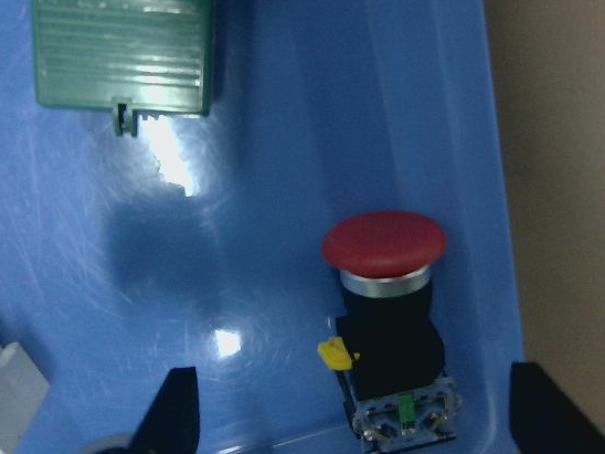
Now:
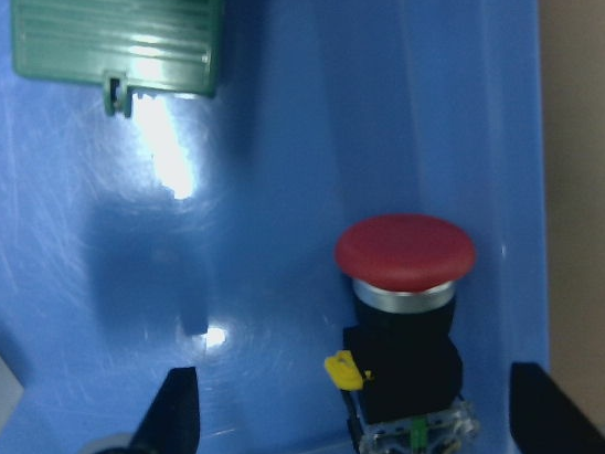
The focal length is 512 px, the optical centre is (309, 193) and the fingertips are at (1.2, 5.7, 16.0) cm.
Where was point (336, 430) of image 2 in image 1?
[335, 413]
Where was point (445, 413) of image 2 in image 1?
[430, 389]
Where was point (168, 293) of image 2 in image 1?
[176, 292]
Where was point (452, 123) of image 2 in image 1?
[420, 127]
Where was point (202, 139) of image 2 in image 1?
[200, 153]
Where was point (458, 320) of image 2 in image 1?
[437, 303]
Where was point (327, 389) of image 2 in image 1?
[325, 376]
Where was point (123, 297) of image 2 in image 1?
[136, 298]
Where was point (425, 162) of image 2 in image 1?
[400, 164]
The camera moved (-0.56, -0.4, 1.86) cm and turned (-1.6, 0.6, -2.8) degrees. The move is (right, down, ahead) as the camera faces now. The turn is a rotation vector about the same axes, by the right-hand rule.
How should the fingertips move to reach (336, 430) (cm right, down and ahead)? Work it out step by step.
Match in image 1: (335, 413)
Lens distortion: small
With the camera's turn undone = (335, 413) rotated by (1.6, -0.6, 2.8) degrees = (319, 397)
Shift in y = 397 - 430 = -33 px
Pixels from centre = 397 - 193 = 204 px
Depth = (focal length · move down - pixels from centre · move ahead) / shift = (512 · (-0.4) - 204 · 1.86) / (-33) = (-204.8 - 379.44) / (-33) = -584.24 / (-33) = 17.7 cm
Right of the camera = (x - centre x) · depth / focal length = (336 - 309) · 17.7 / 512 = 0.9 cm
Down from the camera = (y - centre y) · depth / focal length = (430 - 193) · 17.7 / 512 = 8.2 cm
From the fingertips = (right, down, depth) - fingertips = (0.9, 8.2, 17.7) - (1.2, 5.7, 16.0) = (-0.3, 2.5, 1.7) cm
Between the fingers? no
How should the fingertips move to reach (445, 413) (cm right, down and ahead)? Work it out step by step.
Match in image 1: (430, 389)
Lens distortion: small
With the camera's turn undone = (430, 389) rotated by (1.6, -0.6, 2.8) degrees = (414, 378)
Shift in y = 378 - 413 = -35 px
Pixels from centre = 378 - 193 = 185 px
Depth = (focal length · move down - pixels from centre · move ahead) / shift = (512 · (-0.4) - 185 · 1.86) / (-35) = (-204.8 - 344.1) / (-35) = -548.9 / (-35) = 15.7 cm
Right of the camera = (x - centre x) · depth / focal length = (445 - 309) · 15.7 / 512 = 4.2 cm
Down from the camera = (y - centre y) · depth / focal length = (413 - 193) · 15.7 / 512 = 6.7 cm
From the fingertips = (right, down, depth) - fingertips = (4.2, 6.7, 15.7) - (1.2, 5.7, 16.0) = (3.0, 1.0, -0.3) cm
Between the fingers? maybe
